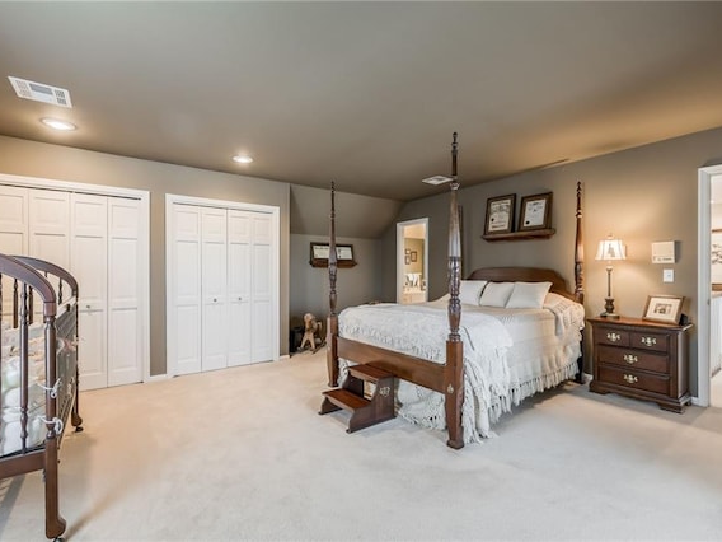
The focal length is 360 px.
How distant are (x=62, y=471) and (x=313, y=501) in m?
1.62

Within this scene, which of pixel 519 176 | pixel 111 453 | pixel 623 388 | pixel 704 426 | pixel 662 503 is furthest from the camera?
pixel 519 176

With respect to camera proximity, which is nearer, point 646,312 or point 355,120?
point 355,120

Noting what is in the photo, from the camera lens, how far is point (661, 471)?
2240 millimetres

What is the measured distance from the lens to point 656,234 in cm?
361

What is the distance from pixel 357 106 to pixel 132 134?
208cm

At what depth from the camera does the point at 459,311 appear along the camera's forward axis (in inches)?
102

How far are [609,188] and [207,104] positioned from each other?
402 centimetres

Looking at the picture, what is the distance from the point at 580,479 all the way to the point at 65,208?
4.85 meters

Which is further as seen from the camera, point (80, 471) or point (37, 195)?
point (37, 195)

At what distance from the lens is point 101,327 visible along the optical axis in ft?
12.1

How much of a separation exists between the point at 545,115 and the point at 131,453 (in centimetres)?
394

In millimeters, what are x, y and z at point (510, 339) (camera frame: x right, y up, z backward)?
(1209, -553, -2930)

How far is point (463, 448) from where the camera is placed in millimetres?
2527

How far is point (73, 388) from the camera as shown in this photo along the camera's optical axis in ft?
8.42

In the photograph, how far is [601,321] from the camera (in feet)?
11.7

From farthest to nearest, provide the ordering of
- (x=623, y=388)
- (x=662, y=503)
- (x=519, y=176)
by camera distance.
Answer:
(x=519, y=176), (x=623, y=388), (x=662, y=503)

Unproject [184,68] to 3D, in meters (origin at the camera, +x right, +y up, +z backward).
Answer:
(-1.06, 1.22, -2.11)

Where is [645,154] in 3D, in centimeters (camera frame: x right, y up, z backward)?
(284, 116, -365)

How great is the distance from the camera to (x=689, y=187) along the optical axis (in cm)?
340

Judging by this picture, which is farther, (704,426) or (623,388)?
(623,388)

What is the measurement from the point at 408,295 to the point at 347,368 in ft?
13.5

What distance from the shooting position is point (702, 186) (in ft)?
10.9
